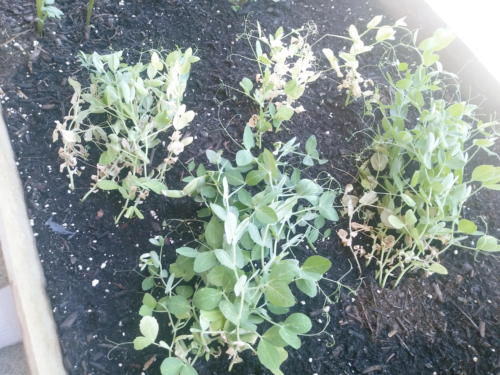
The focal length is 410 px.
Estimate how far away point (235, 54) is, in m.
0.659
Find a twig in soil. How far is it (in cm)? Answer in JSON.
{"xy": [366, 318], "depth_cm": 53.8}
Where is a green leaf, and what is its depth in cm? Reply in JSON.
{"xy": [268, 355], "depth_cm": 42.7}
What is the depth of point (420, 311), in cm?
54.9
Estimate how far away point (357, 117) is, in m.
0.647
